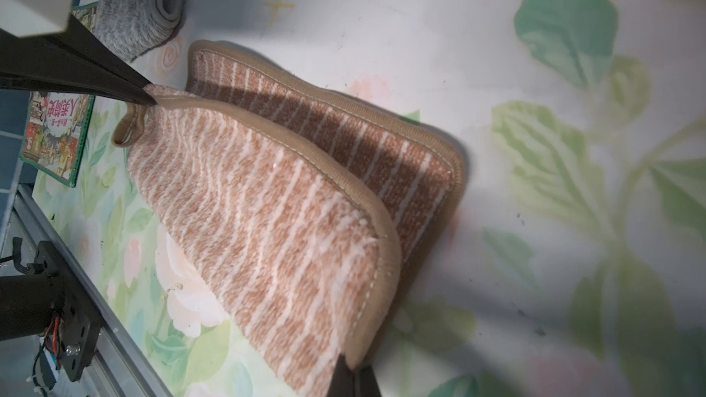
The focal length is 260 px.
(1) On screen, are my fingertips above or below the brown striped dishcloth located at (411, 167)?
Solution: below
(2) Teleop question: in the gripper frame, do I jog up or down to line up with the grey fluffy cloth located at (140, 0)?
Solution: up
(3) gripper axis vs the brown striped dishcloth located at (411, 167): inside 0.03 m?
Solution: no
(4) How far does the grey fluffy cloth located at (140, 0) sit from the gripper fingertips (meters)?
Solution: 0.339 m
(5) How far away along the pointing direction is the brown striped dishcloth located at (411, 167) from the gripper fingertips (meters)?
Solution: 0.059 m
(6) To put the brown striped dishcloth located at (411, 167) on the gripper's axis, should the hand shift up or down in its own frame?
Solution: up
